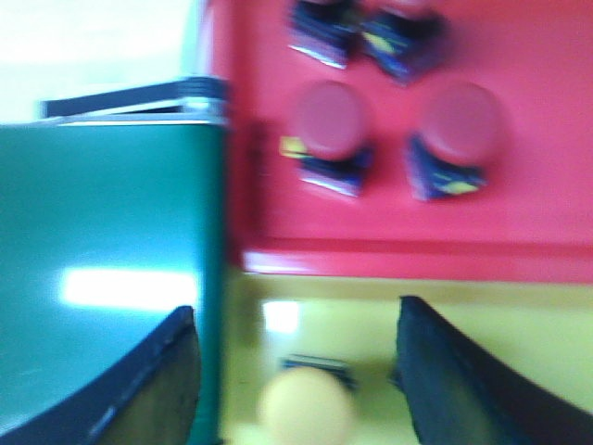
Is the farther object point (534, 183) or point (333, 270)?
point (534, 183)

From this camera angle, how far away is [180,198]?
218 mm

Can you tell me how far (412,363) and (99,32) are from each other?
1.031 ft

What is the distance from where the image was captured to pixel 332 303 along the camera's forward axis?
27.0 cm

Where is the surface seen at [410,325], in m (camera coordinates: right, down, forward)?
(0.026, 0.026, 0.103)

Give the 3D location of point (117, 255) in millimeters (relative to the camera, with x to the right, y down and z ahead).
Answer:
(-83, 20, 216)

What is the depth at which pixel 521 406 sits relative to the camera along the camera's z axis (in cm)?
6.8

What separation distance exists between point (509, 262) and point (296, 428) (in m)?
0.134

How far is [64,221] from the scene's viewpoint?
8.72 inches

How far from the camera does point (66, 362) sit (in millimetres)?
210

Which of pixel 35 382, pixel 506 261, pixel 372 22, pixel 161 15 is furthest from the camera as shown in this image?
pixel 161 15

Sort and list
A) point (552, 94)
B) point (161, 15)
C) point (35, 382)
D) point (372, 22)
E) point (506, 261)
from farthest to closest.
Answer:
point (161, 15) > point (552, 94) > point (372, 22) > point (506, 261) > point (35, 382)

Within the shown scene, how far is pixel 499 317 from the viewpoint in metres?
0.260

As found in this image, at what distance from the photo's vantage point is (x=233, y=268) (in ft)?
0.860

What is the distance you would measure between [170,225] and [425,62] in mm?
177

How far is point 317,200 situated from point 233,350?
0.337 feet

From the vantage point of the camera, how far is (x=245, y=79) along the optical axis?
29.5cm

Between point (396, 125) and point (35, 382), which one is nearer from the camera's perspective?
point (35, 382)

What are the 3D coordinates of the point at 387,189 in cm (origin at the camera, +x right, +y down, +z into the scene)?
(5.8, -1.4, 27.9)

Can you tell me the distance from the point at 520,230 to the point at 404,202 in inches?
2.65

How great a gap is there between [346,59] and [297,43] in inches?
1.29

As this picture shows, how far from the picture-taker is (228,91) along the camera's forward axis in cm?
23.5
